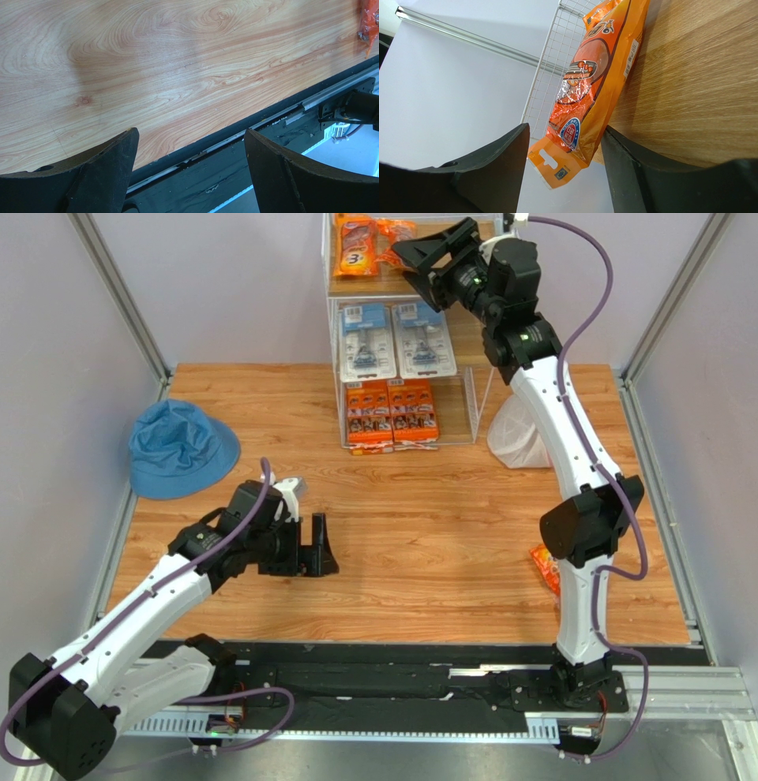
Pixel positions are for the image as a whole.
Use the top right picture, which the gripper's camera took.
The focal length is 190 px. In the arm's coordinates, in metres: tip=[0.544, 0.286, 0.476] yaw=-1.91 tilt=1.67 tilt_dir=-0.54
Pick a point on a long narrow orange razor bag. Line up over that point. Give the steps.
Long narrow orange razor bag: at (592, 84)
Spot straight below the gripper: (565, 128)
Gap right in the picture ~ 0.040 m
Gap up in the picture ~ 0.007 m
Picture right, in the arm's axes = (cos(yaw), sin(yaw)) = (cos(-1.91), sin(-1.91)) = (-0.333, -0.943)
Picture up, in the arm's axes = (-sin(yaw), cos(yaw)) = (0.943, -0.333)
Move = gap right * picture right + gap up * picture up = 0.040 * (-0.333, -0.943) + 0.007 * (0.943, -0.333) = (-0.007, -0.040) m
New position = tip + move = (0.544, 0.286) + (-0.007, -0.040) = (0.537, 0.246) m
Length of the move = sqrt((-0.007)**2 + (-0.040)**2) = 0.041 m
Already lined up (within 0.02 m)? 0.041 >= 0.02, so no
